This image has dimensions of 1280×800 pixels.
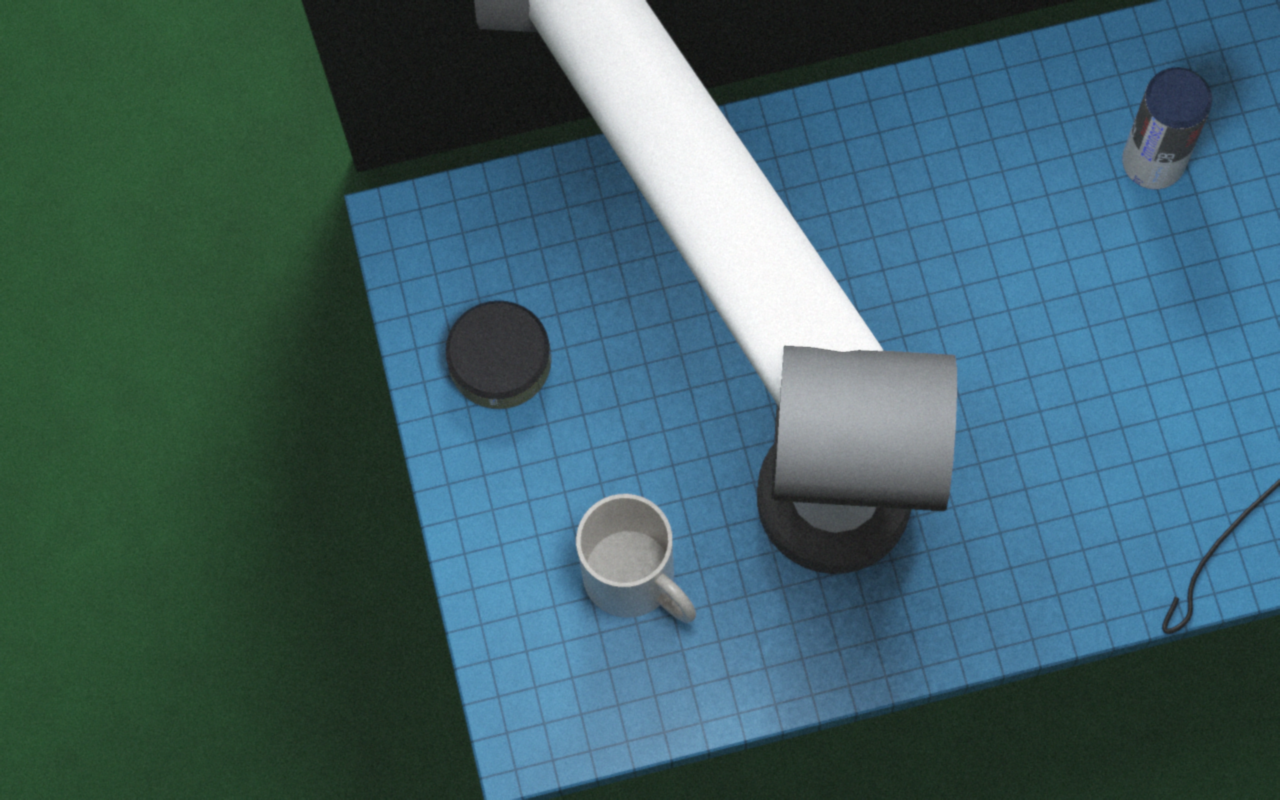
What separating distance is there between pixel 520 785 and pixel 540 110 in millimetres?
1123

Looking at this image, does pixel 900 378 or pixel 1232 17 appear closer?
pixel 900 378

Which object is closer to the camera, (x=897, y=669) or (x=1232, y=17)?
(x=897, y=669)

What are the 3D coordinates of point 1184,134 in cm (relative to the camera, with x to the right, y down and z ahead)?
(43.3, -21.1, 213.6)

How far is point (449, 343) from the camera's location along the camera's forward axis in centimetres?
218.5

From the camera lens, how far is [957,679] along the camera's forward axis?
2.12m

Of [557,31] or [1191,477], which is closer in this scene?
[557,31]

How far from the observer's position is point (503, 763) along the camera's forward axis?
211.2 cm

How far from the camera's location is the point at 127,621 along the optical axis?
291.6 centimetres

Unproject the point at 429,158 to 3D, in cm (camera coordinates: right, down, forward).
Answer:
(-24.1, -27.6, 307.6)

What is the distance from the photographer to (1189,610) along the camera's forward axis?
2.13 m

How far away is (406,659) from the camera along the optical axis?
289.5cm

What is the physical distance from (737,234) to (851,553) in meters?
0.52

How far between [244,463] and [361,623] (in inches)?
8.92

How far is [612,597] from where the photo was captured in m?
2.09

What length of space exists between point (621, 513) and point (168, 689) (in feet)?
3.11

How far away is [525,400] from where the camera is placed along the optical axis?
2.19 m
